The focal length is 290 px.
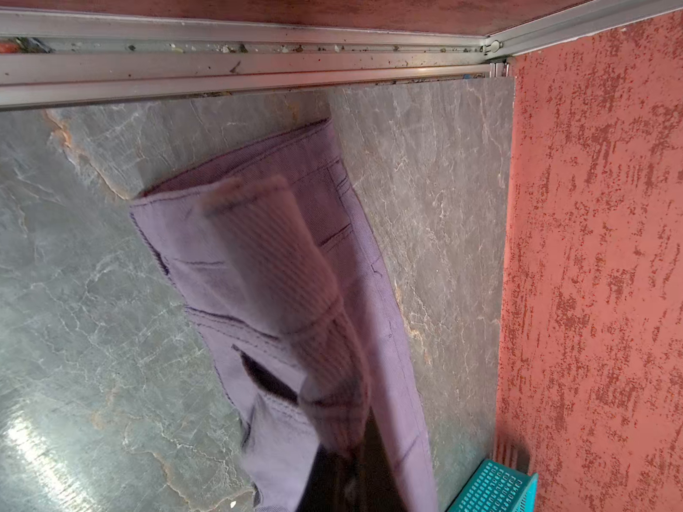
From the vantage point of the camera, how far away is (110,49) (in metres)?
0.208

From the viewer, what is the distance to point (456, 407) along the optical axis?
0.561 metres

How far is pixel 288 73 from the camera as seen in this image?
28.2cm

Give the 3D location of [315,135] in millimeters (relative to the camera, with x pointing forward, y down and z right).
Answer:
(256, -100, -23)

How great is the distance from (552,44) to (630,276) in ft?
1.160

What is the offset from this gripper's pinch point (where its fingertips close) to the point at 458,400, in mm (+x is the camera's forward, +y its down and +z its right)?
(464, 214, 227)

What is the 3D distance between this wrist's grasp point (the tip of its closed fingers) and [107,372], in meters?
0.196

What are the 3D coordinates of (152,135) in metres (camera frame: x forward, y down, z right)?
(0.189, -0.073, -0.122)

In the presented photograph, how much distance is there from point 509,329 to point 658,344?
9.24 inches

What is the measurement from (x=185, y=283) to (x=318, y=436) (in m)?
0.162

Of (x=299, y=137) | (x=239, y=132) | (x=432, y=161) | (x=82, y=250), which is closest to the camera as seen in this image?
(x=82, y=250)

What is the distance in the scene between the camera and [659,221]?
0.392 meters

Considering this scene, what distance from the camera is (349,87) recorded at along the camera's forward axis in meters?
0.271

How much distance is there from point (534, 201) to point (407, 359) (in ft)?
1.181

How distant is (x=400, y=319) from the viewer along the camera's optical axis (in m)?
0.388

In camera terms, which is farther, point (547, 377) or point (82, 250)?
point (547, 377)

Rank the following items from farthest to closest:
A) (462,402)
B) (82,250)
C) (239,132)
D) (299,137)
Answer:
1. (462,402)
2. (299,137)
3. (239,132)
4. (82,250)

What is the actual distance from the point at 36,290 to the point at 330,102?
0.791 feet

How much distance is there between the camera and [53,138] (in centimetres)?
16.4

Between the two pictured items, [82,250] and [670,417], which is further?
[670,417]

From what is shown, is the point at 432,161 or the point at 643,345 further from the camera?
the point at 643,345

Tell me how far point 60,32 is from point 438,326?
0.494m

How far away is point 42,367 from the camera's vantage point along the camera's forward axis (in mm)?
181

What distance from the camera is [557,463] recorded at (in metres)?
0.647

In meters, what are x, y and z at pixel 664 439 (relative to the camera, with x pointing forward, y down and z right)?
(0.465, 0.287, 0.540)

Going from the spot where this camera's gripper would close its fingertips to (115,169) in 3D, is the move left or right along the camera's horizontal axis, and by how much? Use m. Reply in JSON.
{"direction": "left", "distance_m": 0.142}

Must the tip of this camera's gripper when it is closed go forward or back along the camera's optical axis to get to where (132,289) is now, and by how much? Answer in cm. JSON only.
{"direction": "forward", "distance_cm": 10.6}
